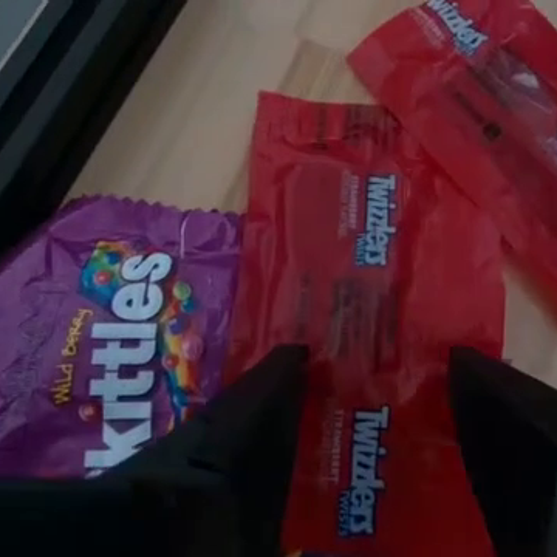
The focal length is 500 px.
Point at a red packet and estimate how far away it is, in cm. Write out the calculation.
Position in the image: (370, 279)
Edges: (236, 320), (502, 336)
Size in pixels = sqrt((502 - 236)^2 + (336 - 320)^2) = 266 px
Real size: about 5.9 cm
Depth = focal length * real size / size in pixels = 500 * 5.9 / 266 = 11.1 cm
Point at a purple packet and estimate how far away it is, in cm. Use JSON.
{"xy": [95, 345], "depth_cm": 10.3}
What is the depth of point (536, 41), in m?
0.129
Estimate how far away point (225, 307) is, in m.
0.103
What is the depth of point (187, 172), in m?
0.130
